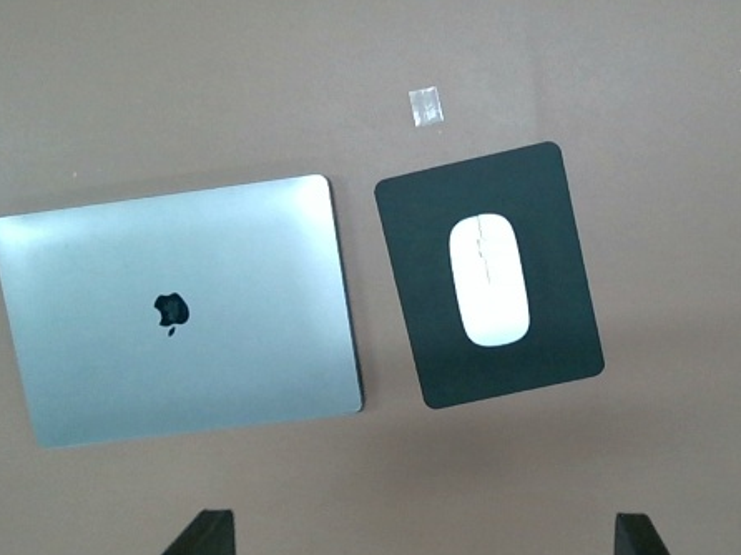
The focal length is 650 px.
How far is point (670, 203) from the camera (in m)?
0.543
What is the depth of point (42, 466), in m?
0.602
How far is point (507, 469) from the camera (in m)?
0.586
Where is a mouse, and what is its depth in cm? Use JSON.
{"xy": [485, 260], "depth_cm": 55.4}
